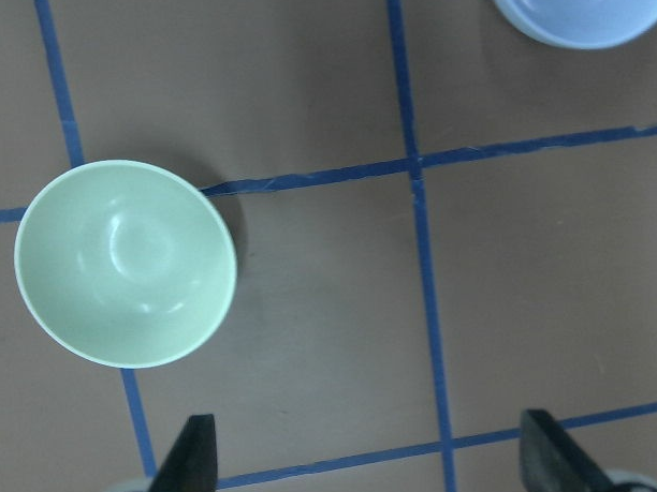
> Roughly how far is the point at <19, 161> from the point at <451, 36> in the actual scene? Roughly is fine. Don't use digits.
Thirty-two centimetres.
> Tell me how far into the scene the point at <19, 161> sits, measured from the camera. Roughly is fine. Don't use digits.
Thirty-five centimetres.
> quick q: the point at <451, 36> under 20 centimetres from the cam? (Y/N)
N.
